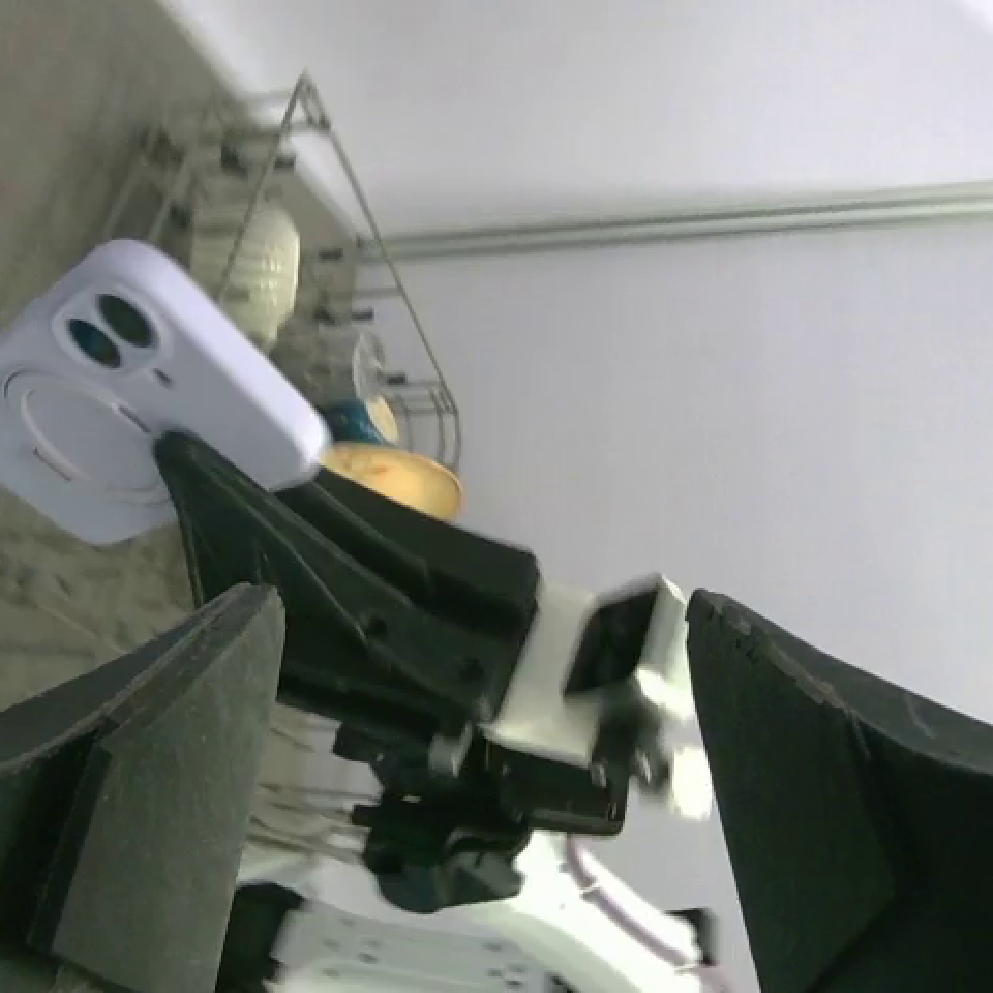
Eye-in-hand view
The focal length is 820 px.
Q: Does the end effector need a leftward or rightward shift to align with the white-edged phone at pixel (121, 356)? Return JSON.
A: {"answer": "left"}
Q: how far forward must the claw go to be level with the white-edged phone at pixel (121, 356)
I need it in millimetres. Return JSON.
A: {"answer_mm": 86}
